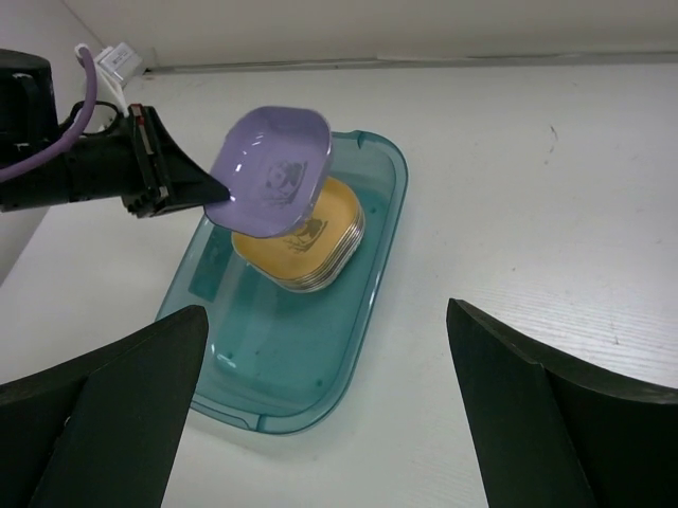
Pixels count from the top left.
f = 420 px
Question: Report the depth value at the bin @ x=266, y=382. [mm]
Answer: 502 millimetres

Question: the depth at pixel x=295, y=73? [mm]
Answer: 738 millimetres

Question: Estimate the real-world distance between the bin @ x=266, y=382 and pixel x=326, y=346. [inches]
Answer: 3 inches

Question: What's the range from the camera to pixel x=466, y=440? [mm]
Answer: 415 millimetres

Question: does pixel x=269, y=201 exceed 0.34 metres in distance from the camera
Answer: yes

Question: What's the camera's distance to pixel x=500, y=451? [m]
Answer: 0.10 metres

